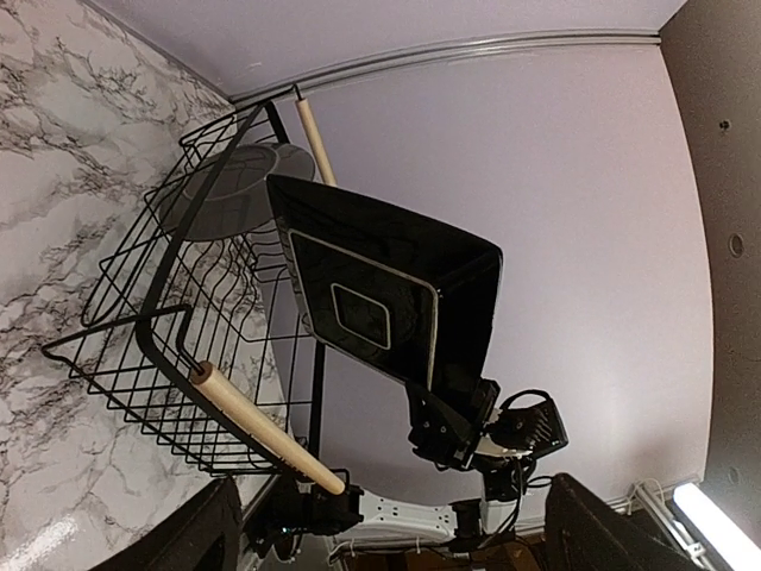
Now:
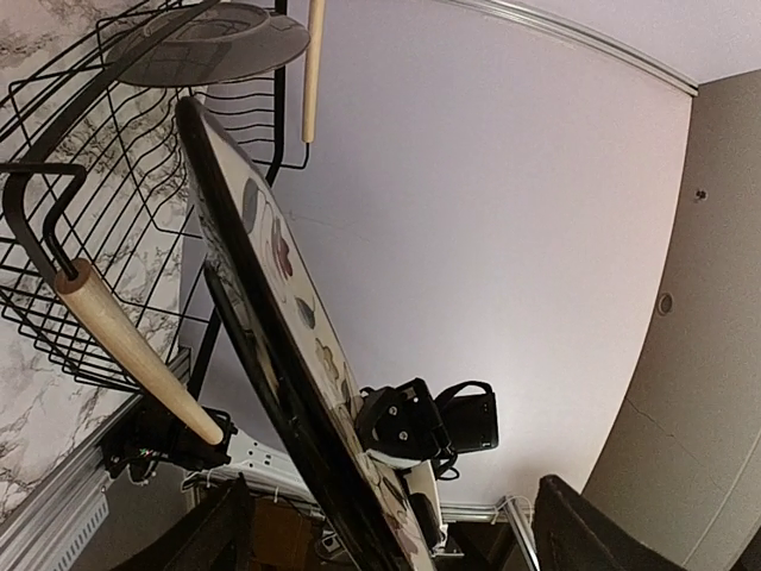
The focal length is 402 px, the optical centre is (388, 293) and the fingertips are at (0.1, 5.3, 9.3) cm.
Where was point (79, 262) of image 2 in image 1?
[203, 363]
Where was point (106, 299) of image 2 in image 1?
[226, 382]
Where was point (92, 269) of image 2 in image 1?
[212, 367]
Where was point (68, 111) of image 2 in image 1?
[161, 272]
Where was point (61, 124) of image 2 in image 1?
[159, 280]
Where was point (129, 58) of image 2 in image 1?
[185, 222]
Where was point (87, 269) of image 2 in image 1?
[209, 367]
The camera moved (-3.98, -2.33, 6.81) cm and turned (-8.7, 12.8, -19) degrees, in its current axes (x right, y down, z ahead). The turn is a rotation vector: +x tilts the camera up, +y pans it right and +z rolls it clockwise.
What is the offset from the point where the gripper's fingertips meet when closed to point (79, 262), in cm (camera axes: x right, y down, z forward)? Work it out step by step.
Match in image 1: (203, 363)
Lens distortion: too large to triangulate
Depth ≈ 12.3 cm
Right of the camera ≈ -11.9 cm
Down from the camera ≈ -1.2 cm
Offset = (right, down, depth) − fingertips = (-11.9, -1.2, 12.3) − (0.1, 5.3, 9.3) = (-12.0, -6.5, 3.0) cm
Between the fingers? no
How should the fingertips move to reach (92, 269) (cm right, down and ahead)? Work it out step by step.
Match in image 1: (212, 367)
Lens distortion: too large to triangulate
Depth ≈ 12.5 cm
Right of the camera ≈ -11.3 cm
Down from the camera ≈ -0.9 cm
Offset = (right, down, depth) − fingertips = (-11.3, -0.9, 12.5) − (0.1, 5.3, 9.3) = (-11.4, -6.2, 3.2) cm
Between the fingers? no
